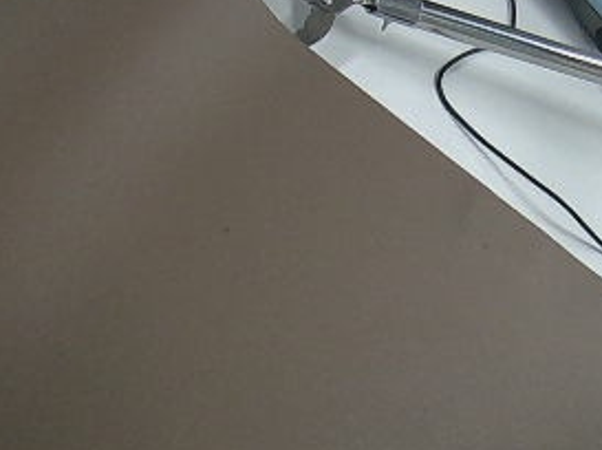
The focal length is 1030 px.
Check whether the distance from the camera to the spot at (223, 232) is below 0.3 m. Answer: No
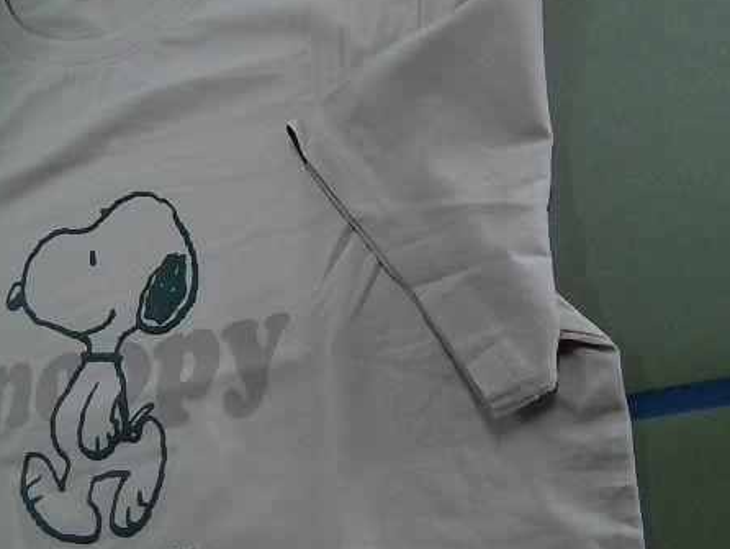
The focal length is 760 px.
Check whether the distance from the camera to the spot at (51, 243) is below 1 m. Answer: Yes
